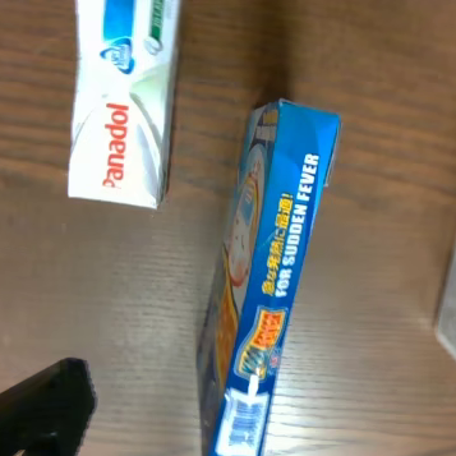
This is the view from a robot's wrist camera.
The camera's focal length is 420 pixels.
I want to touch the blue box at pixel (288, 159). How should I move, in my own frame, in millimetres? Right 4 mm, up 27 mm and forward 82 mm
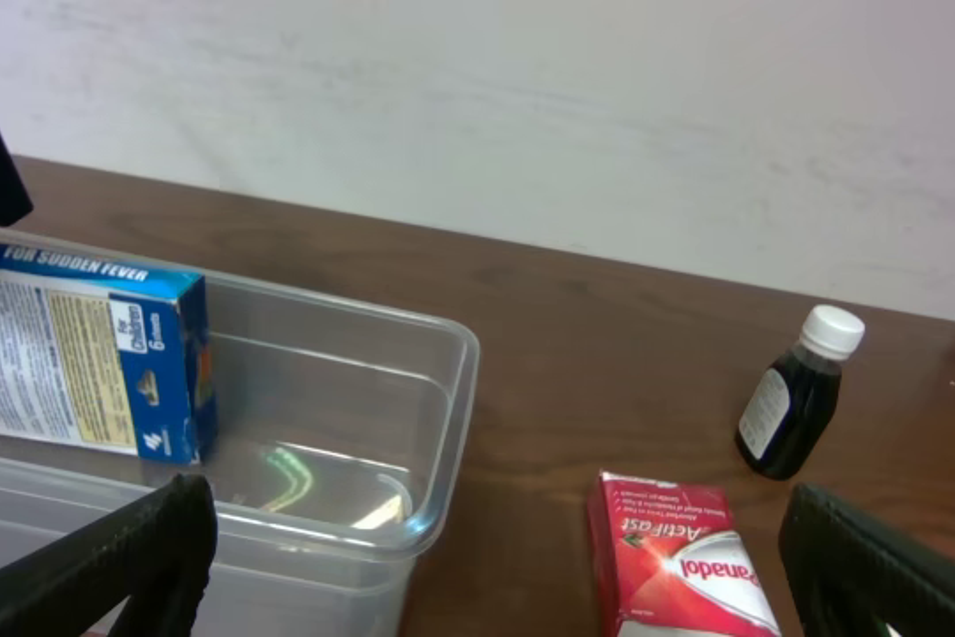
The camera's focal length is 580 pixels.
I want to touch the red ActiFast box at pixel (676, 581). How should I move, in my own frame, in millimetres? Right 77 mm, down 136 mm and forward 106 mm
